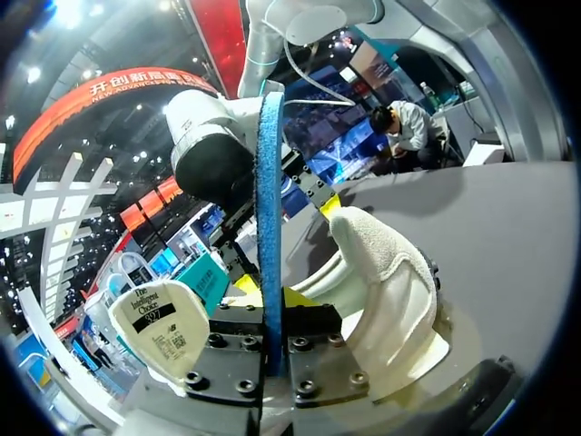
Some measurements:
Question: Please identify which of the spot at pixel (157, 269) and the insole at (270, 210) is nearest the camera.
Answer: The insole at (270, 210).

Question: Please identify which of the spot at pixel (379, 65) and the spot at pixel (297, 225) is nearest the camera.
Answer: The spot at pixel (297, 225).

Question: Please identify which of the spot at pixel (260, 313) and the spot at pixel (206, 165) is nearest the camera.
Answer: The spot at pixel (260, 313).

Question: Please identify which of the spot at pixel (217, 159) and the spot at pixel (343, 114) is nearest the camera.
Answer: The spot at pixel (217, 159).

